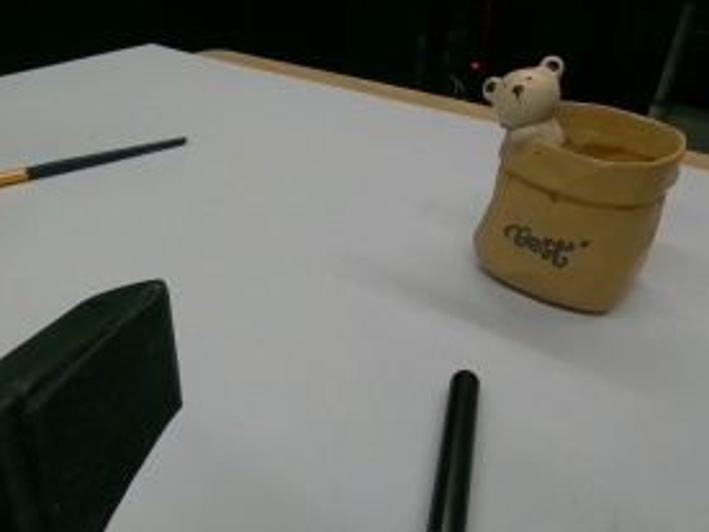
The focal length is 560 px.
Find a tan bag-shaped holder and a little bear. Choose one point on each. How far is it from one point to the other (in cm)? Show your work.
Tan bag-shaped holder: at (579, 206), depth ≈ 23.1 cm
Little bear: at (522, 101), depth ≈ 22.7 cm
Difference in the image plane ≈ 4.9 cm
Depth difference = 23.1 − 22.7 = 0.4 cm
Distance = √(difference in the image plane² + depth difference²) = √(4.9² + 0.4²) = 4.9 cm
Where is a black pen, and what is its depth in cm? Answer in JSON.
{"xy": [450, 466], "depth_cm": 17.8}
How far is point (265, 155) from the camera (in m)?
0.410
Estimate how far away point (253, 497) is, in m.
0.179
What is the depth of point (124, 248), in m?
0.300
